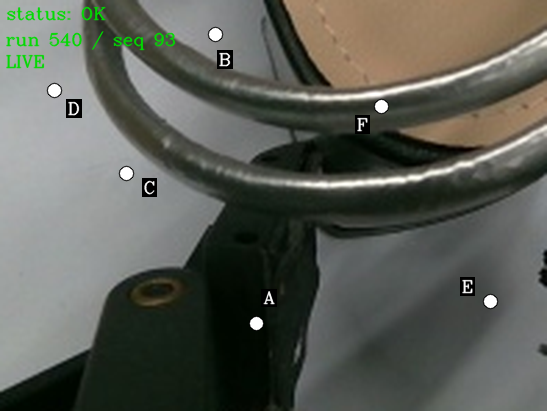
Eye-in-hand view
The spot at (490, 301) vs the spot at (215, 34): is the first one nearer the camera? yes
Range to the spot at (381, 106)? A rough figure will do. 6 centimeters
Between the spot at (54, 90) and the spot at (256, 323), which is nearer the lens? the spot at (256, 323)
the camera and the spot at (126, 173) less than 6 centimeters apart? no
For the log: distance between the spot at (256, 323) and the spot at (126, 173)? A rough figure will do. 7 centimeters
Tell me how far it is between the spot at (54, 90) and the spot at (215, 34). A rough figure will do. 4 centimeters
